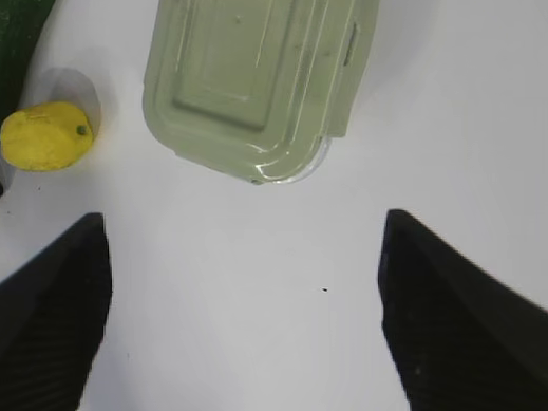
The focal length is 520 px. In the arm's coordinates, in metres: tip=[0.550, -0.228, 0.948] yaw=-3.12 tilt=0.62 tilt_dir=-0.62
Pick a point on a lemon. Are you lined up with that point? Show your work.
Lemon: at (45, 136)
Where the gripper would land if it went straight down: (396, 167)
Gap right in the picture ≈ -0.208 m
Gap up in the picture ≈ 0.012 m
Picture right, in the arm's axes = (cos(yaw), sin(yaw)) = (cos(-3.12), sin(-3.12)) = (-1.000, -0.022)
Picture up, in the arm's axes = (-sin(yaw), cos(yaw)) = (0.022, -1.000)
Move = gap right · picture right + gap up · picture up = -0.208 · (-1.000, -0.022) + 0.012 · (0.022, -1.000) = (0.208, -0.007) m
Target = tip + move = (0.550, -0.228) + (0.208, -0.007) = (0.758, -0.235) m
Length of the move = √(0.208² + (-0.007)²) = 0.208 m
Lined up (within 0.02 m)? 0.208 ≥ 0.02, so no
